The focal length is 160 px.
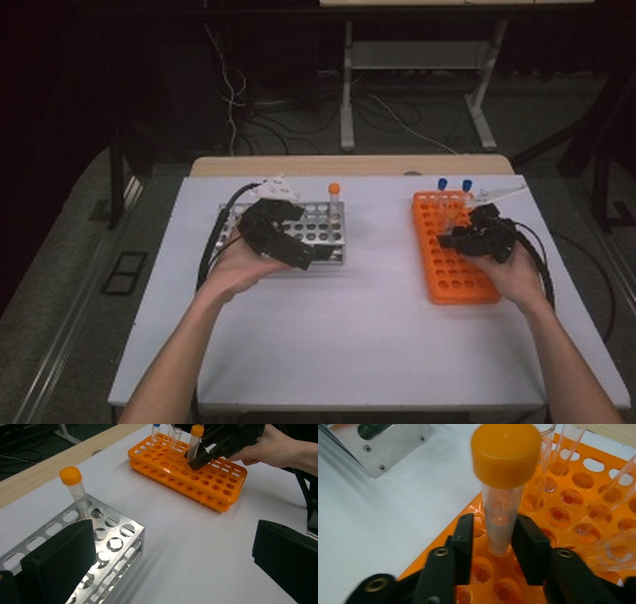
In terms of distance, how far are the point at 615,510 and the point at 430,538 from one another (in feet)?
0.538

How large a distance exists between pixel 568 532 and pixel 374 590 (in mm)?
118

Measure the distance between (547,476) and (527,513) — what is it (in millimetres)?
42

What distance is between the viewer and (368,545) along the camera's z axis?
0.173 metres

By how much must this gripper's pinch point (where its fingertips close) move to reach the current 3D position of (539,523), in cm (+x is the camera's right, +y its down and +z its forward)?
(3.7, 0.0, 0.9)

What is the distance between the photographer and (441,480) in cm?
20.8

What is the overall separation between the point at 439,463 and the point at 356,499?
0.113 meters

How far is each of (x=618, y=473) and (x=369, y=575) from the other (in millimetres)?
242

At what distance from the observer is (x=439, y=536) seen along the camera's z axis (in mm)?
104

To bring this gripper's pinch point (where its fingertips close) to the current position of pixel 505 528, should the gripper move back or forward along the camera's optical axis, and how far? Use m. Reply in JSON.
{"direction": "back", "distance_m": 0.040}

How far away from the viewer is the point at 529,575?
7.1 cm

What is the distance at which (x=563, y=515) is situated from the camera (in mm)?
124

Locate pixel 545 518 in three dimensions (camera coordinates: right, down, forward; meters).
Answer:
(0.051, 0.003, 0.123)

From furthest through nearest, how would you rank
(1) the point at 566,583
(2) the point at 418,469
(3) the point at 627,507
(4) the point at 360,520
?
1. (2) the point at 418,469
2. (4) the point at 360,520
3. (3) the point at 627,507
4. (1) the point at 566,583

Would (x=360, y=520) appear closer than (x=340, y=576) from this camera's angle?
No

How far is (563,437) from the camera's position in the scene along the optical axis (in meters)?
0.119

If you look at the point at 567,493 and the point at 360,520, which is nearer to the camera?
the point at 567,493

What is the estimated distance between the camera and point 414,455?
23.3 cm

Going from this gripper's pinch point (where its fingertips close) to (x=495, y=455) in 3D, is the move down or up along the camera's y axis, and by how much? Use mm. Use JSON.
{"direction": "up", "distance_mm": 21}

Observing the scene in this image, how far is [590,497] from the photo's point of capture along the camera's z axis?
0.129m

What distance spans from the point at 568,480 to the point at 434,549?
12.6cm

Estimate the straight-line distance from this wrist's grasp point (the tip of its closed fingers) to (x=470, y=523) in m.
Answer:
0.030

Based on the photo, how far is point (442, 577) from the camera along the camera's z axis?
0.053 meters

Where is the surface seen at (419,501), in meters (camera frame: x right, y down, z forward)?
(-0.068, -0.015, 0.195)

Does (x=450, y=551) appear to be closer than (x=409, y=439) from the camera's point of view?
Yes

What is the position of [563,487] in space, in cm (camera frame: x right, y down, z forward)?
(7.2, -2.2, 13.4)

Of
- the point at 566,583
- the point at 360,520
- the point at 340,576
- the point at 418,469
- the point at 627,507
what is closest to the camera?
the point at 566,583
